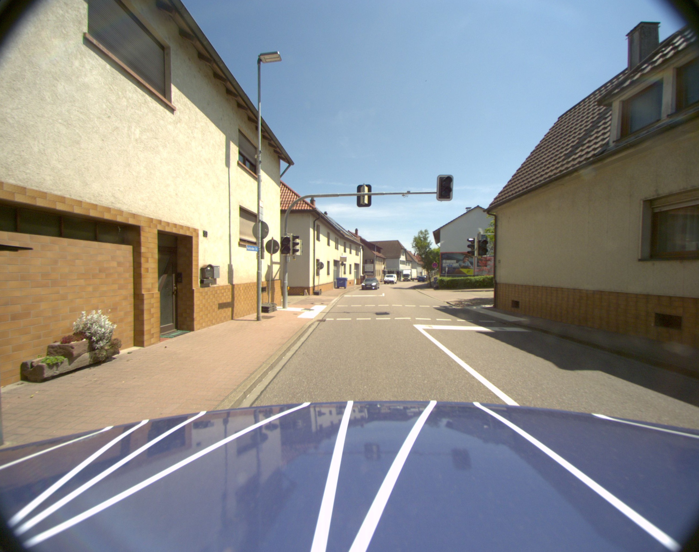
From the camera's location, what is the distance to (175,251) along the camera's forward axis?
5.97 m

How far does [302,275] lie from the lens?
17.8 metres

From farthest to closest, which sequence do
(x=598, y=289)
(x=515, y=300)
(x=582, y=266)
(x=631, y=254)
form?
1. (x=515, y=300)
2. (x=582, y=266)
3. (x=598, y=289)
4. (x=631, y=254)

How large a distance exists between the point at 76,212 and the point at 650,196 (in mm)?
11001

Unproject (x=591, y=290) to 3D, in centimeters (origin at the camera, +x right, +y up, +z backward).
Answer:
(673, -33, -687)

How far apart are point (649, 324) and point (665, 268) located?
4.26ft

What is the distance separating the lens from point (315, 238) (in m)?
18.6

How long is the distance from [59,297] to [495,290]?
13329mm

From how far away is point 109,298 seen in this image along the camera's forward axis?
433 cm

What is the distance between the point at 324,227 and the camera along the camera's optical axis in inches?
853

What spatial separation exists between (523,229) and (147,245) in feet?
38.6

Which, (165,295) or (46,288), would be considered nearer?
(46,288)

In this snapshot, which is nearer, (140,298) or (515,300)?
(140,298)

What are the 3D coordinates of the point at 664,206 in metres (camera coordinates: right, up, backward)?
(6.88, 1.59, -5.38)

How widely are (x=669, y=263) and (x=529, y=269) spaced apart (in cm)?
405

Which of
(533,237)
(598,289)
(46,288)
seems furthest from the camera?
(533,237)

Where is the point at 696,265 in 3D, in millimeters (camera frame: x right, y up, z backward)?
(6700, 262, -4756)

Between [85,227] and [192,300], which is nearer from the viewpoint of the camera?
[85,227]

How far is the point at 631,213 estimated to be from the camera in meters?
5.86

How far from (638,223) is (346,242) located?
2771 cm

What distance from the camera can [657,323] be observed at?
5493 mm

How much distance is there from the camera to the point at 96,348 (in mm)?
3716

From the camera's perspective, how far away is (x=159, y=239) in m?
5.40
